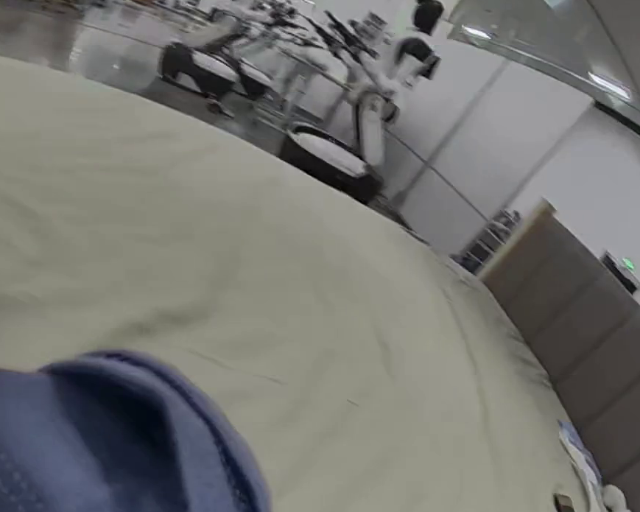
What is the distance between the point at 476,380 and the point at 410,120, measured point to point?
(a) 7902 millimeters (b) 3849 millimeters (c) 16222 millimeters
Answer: (b) 3849 millimeters
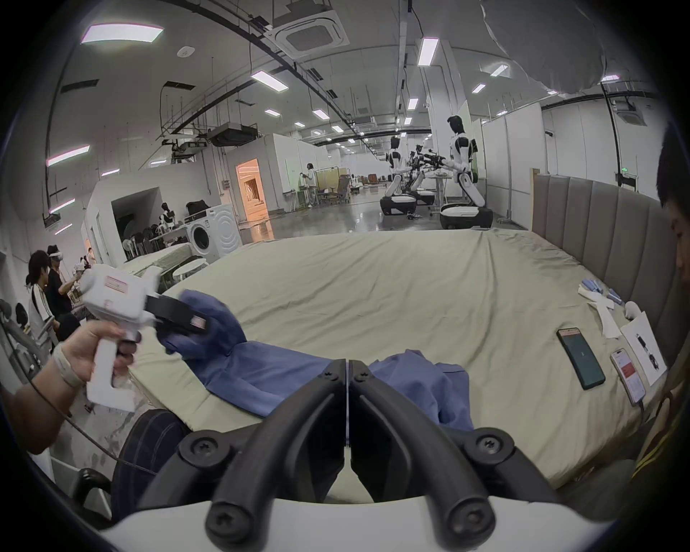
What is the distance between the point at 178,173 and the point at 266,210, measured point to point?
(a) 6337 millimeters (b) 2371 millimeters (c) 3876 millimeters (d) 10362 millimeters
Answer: (c) 3876 millimeters
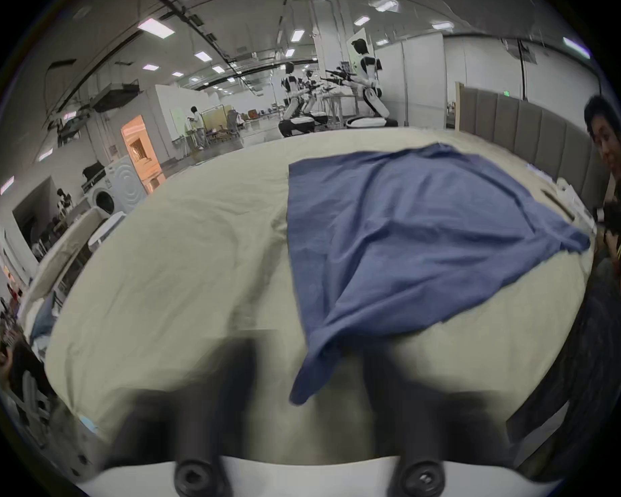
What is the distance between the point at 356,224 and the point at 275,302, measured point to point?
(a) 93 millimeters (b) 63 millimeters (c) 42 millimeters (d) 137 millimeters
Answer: (d) 137 millimeters
